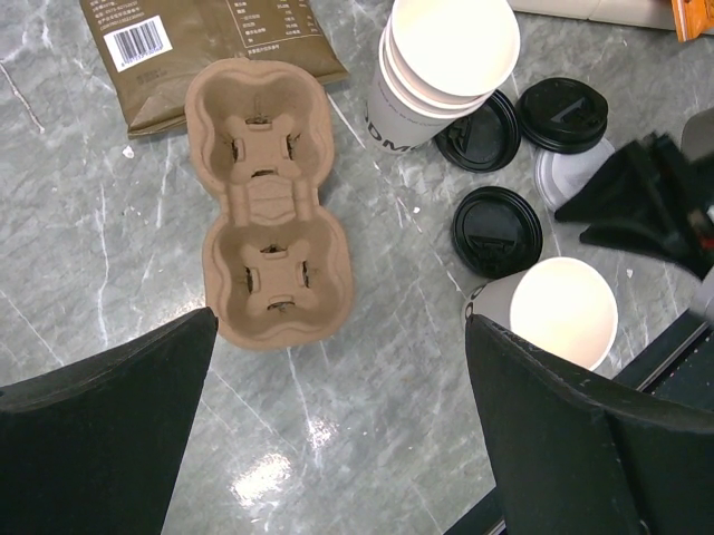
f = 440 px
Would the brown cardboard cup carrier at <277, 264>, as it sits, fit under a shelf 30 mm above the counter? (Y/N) N
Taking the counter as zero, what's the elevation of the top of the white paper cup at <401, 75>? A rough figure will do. It reaches 134 mm.
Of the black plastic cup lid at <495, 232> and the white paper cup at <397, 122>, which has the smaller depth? The white paper cup, by the look of it.
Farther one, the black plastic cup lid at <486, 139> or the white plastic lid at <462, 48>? The black plastic cup lid is the more distant one.
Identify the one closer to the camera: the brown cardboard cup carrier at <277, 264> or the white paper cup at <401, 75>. The white paper cup is closest.
